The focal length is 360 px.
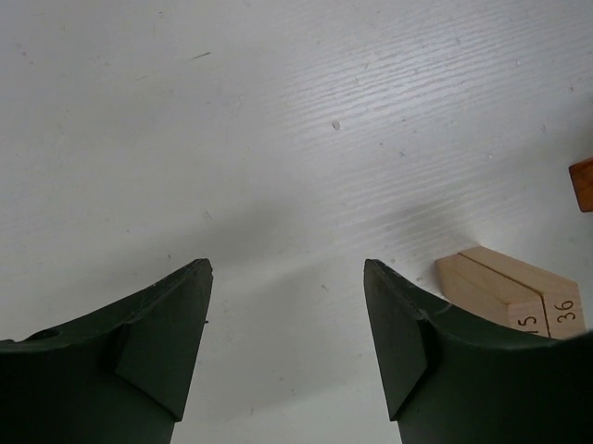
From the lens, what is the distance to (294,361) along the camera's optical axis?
0.223m

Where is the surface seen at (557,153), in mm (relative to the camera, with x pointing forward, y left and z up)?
(206, -148, 43)

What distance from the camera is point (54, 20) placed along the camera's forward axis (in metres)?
0.192

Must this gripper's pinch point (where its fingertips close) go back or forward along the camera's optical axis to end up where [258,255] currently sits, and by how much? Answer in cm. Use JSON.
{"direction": "forward", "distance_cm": 6.3}

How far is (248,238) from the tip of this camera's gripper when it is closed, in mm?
67

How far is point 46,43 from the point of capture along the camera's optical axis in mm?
193

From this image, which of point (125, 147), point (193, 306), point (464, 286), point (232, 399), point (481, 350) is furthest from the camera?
point (232, 399)

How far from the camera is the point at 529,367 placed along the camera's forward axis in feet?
0.148

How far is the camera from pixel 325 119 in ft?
0.662

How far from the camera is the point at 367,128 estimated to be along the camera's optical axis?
0.665 ft

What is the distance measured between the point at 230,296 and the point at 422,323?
6.06 inches

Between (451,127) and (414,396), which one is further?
(451,127)

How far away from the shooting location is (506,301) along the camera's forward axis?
5.66 inches

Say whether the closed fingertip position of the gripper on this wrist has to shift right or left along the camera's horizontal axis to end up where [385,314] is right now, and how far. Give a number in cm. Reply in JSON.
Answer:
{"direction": "right", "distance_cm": 3.2}

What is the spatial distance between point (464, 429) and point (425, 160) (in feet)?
0.545

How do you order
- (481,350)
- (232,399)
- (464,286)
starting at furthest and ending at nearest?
1. (232,399)
2. (464,286)
3. (481,350)

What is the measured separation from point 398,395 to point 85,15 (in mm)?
232

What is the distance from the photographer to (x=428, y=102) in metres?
0.201

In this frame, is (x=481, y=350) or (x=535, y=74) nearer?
(x=481, y=350)

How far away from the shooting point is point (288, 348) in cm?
22.2

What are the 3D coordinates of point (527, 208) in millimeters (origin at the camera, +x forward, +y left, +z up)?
(211, -134, 11)

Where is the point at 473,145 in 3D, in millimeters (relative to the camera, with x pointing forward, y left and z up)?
(205, -99, 46)

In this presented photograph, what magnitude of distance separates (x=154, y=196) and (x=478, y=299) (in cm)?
17.8

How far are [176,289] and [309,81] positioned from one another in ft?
0.459

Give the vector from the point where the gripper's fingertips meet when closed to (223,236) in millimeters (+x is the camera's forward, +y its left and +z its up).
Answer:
(61, 38, 11)

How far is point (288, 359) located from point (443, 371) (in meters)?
0.170
